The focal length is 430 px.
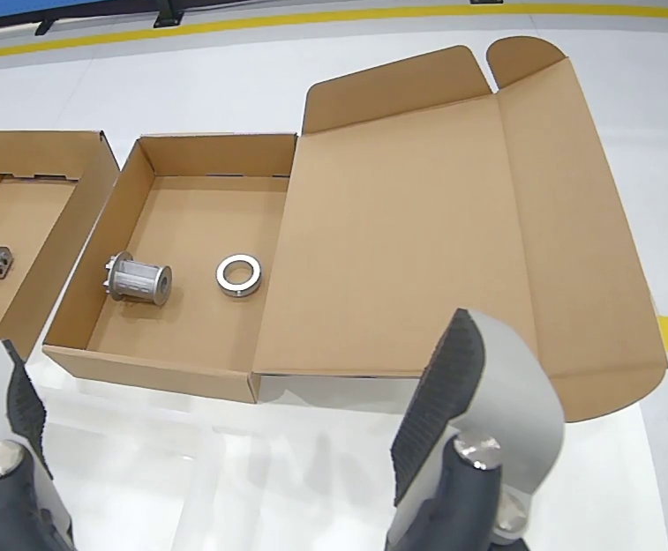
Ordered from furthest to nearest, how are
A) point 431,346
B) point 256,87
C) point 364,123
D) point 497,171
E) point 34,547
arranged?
point 256,87, point 364,123, point 497,171, point 431,346, point 34,547

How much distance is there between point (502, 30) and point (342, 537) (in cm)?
147.3

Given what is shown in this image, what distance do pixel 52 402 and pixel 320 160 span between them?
0.372 meters

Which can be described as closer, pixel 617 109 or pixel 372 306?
pixel 372 306

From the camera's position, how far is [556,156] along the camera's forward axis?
0.365 m

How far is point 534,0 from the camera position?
153.1cm

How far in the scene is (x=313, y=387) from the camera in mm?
403

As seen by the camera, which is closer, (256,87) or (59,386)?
(59,386)

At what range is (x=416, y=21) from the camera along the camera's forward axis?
1394 millimetres

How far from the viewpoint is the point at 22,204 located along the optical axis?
1.731ft

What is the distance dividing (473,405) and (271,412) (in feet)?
1.103

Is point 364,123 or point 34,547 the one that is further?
point 364,123

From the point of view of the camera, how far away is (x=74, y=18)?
153.0cm

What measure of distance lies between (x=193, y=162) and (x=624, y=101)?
117.5cm

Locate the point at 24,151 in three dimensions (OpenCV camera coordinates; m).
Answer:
(-0.434, -0.175, 0.538)

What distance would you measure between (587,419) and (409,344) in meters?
0.110

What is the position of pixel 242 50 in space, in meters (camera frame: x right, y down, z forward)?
(-0.282, -0.688, 1.310)

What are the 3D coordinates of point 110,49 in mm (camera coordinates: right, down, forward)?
(-768, -785, 1386)

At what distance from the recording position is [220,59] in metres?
1.290

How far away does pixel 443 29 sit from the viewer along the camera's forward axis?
135.8cm

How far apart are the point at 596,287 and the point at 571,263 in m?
0.024

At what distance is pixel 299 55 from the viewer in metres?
1.275

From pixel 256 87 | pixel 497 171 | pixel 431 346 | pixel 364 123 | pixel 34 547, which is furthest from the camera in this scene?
pixel 256 87
